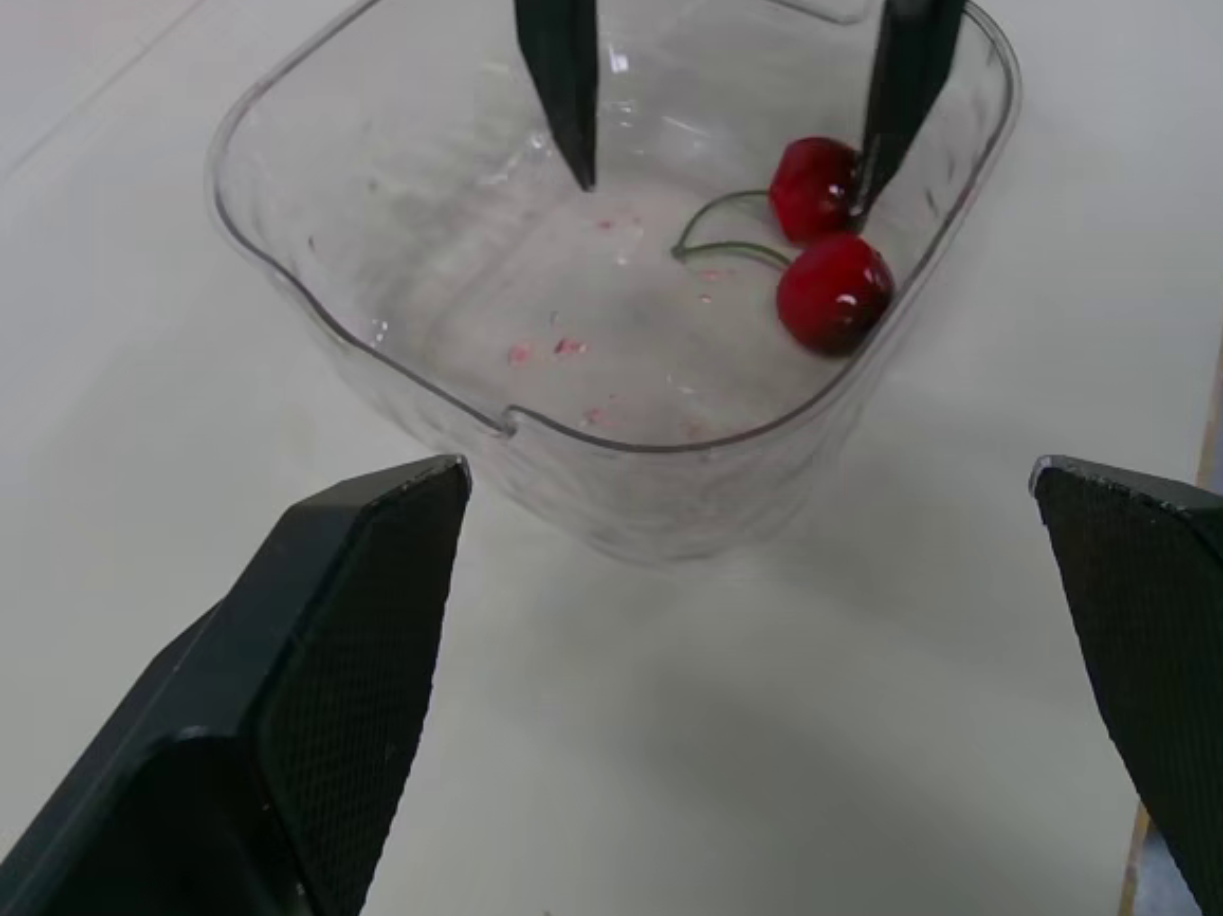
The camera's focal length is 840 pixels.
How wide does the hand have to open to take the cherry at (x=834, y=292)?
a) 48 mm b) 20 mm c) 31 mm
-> c
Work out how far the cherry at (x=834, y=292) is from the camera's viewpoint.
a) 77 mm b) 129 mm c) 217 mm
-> c
